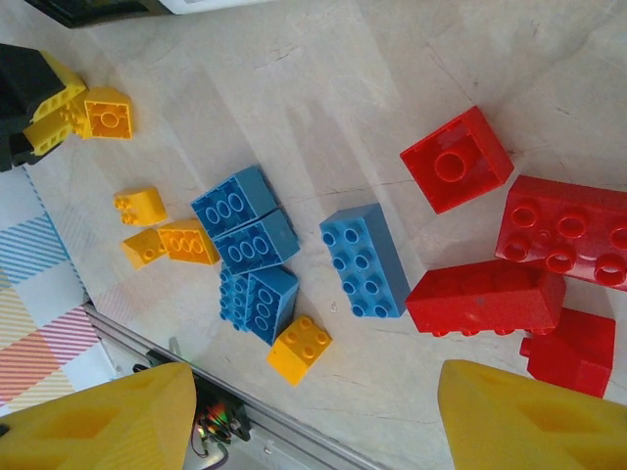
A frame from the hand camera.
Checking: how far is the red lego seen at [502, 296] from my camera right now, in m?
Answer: The camera is separated from the red lego seen at [502, 296] by 0.160 metres.
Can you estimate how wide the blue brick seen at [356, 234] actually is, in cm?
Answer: Side to side, the width of the blue brick seen at [356, 234] is about 3.6 centimetres.
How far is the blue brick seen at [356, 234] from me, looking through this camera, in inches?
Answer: The z-distance from the camera to the blue brick seen at [356, 234] is 8.0 inches.
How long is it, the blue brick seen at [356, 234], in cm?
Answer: Along its longest axis, the blue brick seen at [356, 234] measures 6.4 centimetres.
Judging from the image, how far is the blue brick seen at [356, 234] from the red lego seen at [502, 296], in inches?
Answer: The distance of the blue brick seen at [356, 234] from the red lego seen at [502, 296] is about 2.9 inches.
